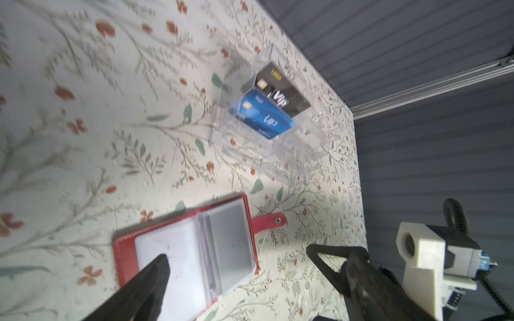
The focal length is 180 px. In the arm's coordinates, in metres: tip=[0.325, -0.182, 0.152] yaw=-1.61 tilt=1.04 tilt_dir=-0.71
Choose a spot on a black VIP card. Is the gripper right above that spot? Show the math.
Black VIP card: at (275, 86)
Where the gripper would land: (164, 240)
Error right in the image ≈ 0.081 m
Error up in the image ≈ 0.167 m
Image right, in the arm's axes = (cos(yaw), sin(yaw)) = (cos(-1.61), sin(-1.61)) = (-0.039, -0.999)
Image up, in the arm's axes = (-sin(yaw), cos(yaw)) = (0.999, -0.039)
Move = error right · image right + error up · image up = 0.081 · (-0.039, -0.999) + 0.167 · (0.999, -0.039) = (0.164, -0.087) m
Goal = tip + move = (0.325, -0.182) + (0.164, -0.087) = (0.489, -0.269) m
Distance to move = √(0.164² + (-0.087)²) = 0.186 m
Lined up (within 0.02 m)? 0.186 ≥ 0.02, so no
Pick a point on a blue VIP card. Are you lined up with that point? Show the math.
Blue VIP card: at (259, 114)
Where the gripper would land: (164, 240)
Error right in the image ≈ 0.083 m
Error up in the image ≈ 0.143 m
Image right, in the arm's axes = (cos(yaw), sin(yaw)) = (cos(-1.61), sin(-1.61)) = (-0.039, -0.999)
Image up, in the arm's axes = (-sin(yaw), cos(yaw)) = (0.999, -0.039)
Move = error right · image right + error up · image up = 0.083 · (-0.039, -0.999) + 0.143 · (0.999, -0.039) = (0.140, -0.088) m
Goal = tip + move = (0.325, -0.182) + (0.140, -0.088) = (0.465, -0.270) m
Distance to move = √(0.140² + (-0.088)²) = 0.165 m
Lined up (within 0.02 m)? 0.165 ≥ 0.02, so no
